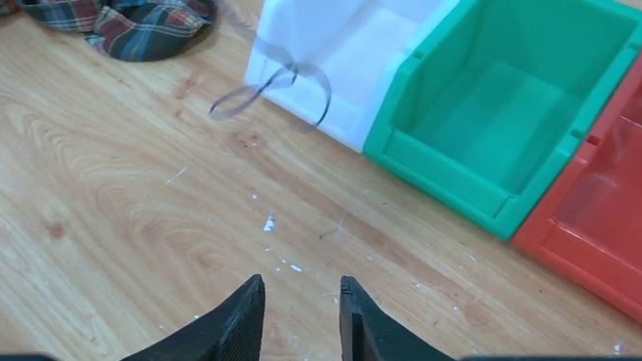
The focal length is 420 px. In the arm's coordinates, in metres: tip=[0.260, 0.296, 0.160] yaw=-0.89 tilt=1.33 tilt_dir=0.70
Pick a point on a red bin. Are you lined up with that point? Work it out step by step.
Red bin: pixel (629, 224)
Spot straight below the gripper: (323, 359)
Offset right in the picture ≈ 0.226 m
Offset up in the picture ≈ 0.093 m
Picture right, in the arm's axes = (cos(yaw), sin(yaw)) = (cos(-0.89), sin(-0.89)) = (0.629, -0.777)
Picture up, in the arm's axes = (-sin(yaw), cos(yaw)) = (0.777, 0.629)
Move = offset right * picture right + offset up * picture up = 0.226 * (0.629, -0.777) + 0.093 * (0.777, 0.629) = (0.214, -0.117) m
Goal = tip + move = (0.260, 0.296) + (0.214, -0.117) = (0.474, 0.179) m
Length of the move = sqrt(0.214^2 + (-0.117)^2) = 0.244 m
Lined up (within 0.02 m)? 0.244 >= 0.02, so no
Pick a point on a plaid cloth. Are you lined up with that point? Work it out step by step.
Plaid cloth: pixel (139, 29)
Spot straight below the gripper: (323, 359)
Offset right in the picture ≈ -0.178 m
Offset up in the picture ≈ 0.303 m
Picture right, in the arm's axes = (cos(yaw), sin(yaw)) = (cos(-0.89), sin(-0.89)) = (0.629, -0.777)
Picture up, in the arm's axes = (-sin(yaw), cos(yaw)) = (0.777, 0.629)
Move = offset right * picture right + offset up * picture up = -0.178 * (0.629, -0.777) + 0.303 * (0.777, 0.629) = (0.123, 0.329) m
Goal = tip + move = (0.260, 0.296) + (0.123, 0.329) = (0.383, 0.625) m
Length of the move = sqrt(0.123^2 + 0.329^2) = 0.351 m
Lined up (within 0.02 m)? 0.351 >= 0.02, so no
